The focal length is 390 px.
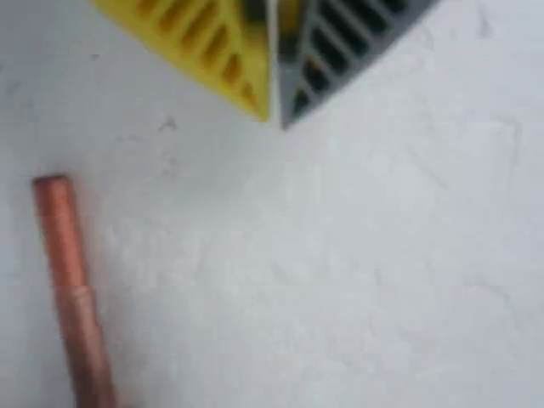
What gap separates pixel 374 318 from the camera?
0.544 feet

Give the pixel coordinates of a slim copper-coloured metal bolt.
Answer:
(72, 290)

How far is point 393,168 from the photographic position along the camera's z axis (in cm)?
16.2

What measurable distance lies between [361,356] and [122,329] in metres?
0.101

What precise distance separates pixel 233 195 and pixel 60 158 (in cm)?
7.2

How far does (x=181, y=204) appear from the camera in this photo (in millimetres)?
160

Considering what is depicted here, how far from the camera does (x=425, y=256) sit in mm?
166

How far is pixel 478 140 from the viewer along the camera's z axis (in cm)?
16.0

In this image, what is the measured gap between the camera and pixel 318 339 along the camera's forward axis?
0.541 ft

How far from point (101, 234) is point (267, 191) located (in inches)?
2.78

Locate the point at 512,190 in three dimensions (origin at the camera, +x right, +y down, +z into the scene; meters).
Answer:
(0.104, -0.003, 0.161)

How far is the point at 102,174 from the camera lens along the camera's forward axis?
0.159 metres

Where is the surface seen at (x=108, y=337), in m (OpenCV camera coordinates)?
(-0.064, 0.057, 0.161)

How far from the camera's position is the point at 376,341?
16.6 cm

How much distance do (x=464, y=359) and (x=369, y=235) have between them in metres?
0.068

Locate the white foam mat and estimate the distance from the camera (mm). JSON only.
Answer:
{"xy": [340, 272], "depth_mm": 164}
